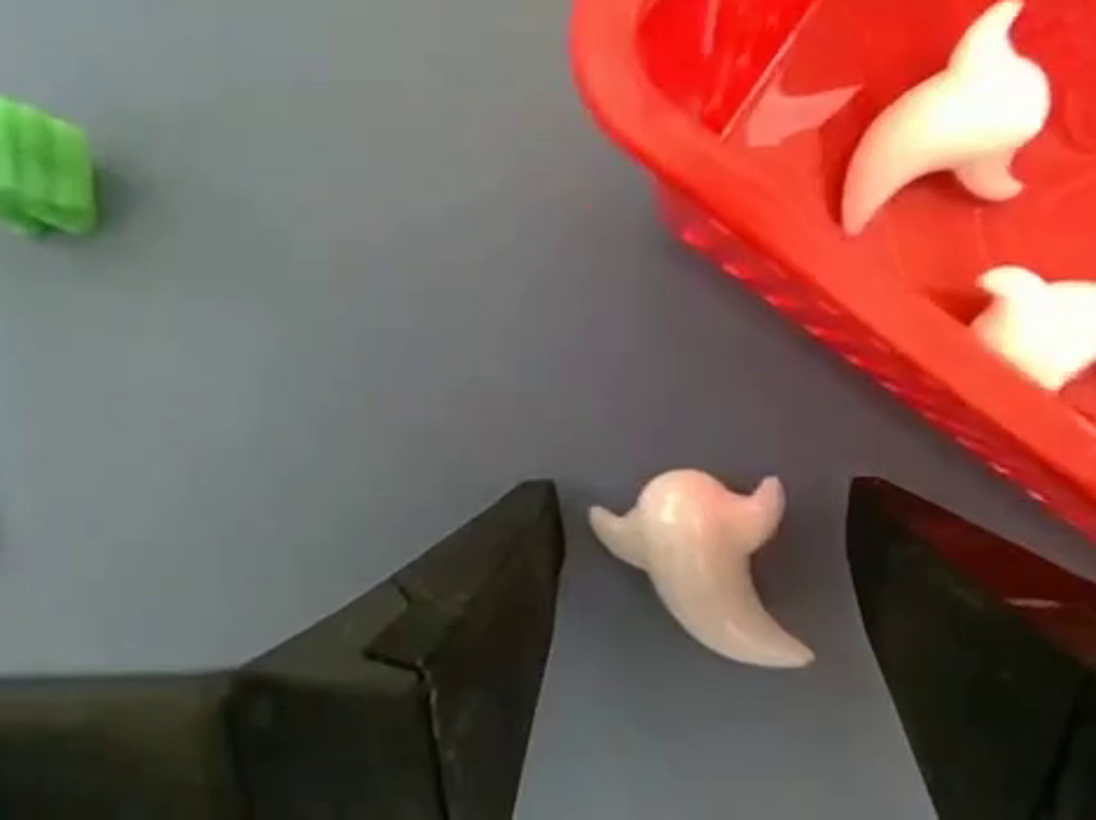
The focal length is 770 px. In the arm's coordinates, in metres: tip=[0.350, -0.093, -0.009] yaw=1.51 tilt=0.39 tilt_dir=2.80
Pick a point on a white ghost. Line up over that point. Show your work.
White ghost: pixel (697, 561)
Spot straight below the gripper: (699, 530)
Error right in the image ≈ -0.001 m
Error up in the image ≈ -0.004 m
Image right, in the arm's axes = (cos(yaw), sin(yaw)) = (cos(1.51), sin(1.51)) = (0.061, 0.998)
Image up, in the arm's axes = (-sin(yaw), cos(yaw)) = (-0.998, 0.061)
Move = error right * image right + error up * image up = -0.001 * (0.061, 0.998) + (-0.004) * (-0.998, 0.061) = (0.004, -0.001) m
New position = tip + move = (0.350, -0.093) + (0.004, -0.001) = (0.354, -0.094) m
Length of the move = sqrt(0.004^2 + (-0.001)^2) = 0.004 m
Lined up already (within 0.02 m)? 0.004 < 0.02, so yes
